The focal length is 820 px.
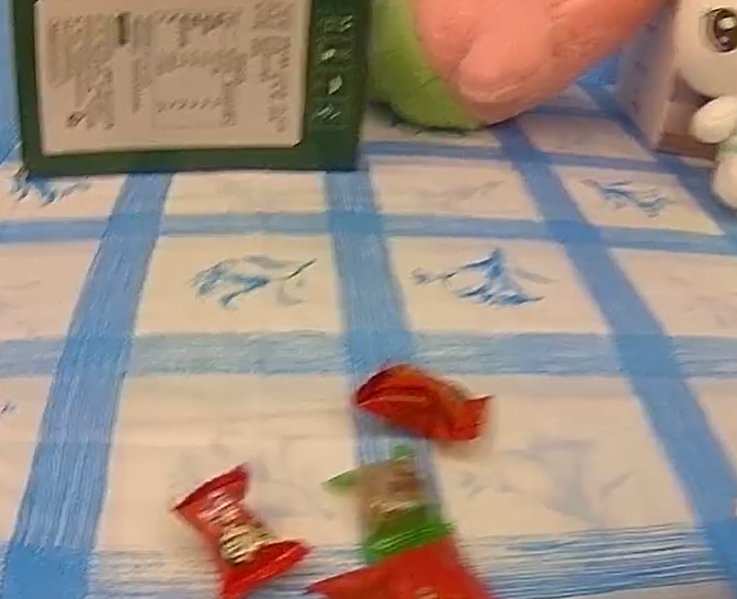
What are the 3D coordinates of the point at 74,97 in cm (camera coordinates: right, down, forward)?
(-16.9, -12.0, 44.3)

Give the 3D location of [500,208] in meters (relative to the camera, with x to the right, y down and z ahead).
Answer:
(0.074, -0.052, 0.461)

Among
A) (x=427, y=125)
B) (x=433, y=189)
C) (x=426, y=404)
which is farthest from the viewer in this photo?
(x=427, y=125)

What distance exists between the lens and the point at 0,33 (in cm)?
85.9

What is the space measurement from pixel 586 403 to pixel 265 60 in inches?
10.28

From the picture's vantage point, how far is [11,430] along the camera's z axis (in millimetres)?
285

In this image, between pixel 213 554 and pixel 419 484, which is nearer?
pixel 213 554

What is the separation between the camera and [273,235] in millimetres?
416

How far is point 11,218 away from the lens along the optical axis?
42.0 centimetres

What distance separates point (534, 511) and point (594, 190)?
284 millimetres

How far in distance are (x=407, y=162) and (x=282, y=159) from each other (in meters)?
0.08

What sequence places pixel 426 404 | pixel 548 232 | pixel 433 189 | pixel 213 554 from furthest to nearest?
1. pixel 433 189
2. pixel 548 232
3. pixel 426 404
4. pixel 213 554

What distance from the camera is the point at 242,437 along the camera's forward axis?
29.1cm

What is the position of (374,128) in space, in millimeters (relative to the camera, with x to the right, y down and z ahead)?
(3, -117, 555)

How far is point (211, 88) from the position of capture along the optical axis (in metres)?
0.45

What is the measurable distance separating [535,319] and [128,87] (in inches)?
10.29

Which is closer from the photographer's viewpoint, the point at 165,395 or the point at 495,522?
the point at 495,522

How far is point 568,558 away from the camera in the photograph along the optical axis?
25.3cm

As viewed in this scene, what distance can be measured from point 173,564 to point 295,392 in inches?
3.61

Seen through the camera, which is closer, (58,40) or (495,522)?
(495,522)

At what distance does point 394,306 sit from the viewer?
0.37 meters

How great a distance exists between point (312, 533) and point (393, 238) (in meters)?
0.20

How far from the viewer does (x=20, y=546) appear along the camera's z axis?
24.1cm
